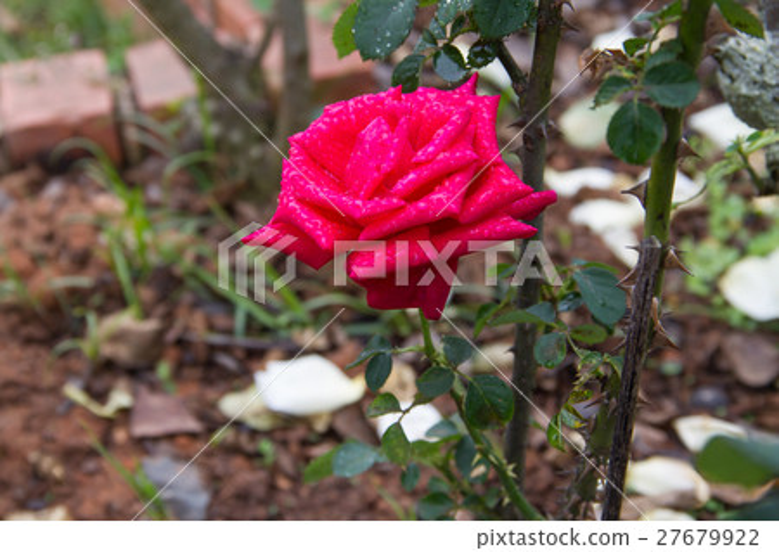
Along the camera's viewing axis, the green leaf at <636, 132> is 454 mm out.
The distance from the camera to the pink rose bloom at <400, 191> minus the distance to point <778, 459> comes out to 98 mm.
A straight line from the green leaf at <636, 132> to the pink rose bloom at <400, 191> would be 83 mm long.
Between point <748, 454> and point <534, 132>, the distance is 192 mm.
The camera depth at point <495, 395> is 523 mm.
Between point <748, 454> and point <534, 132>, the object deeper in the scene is point <534, 132>.
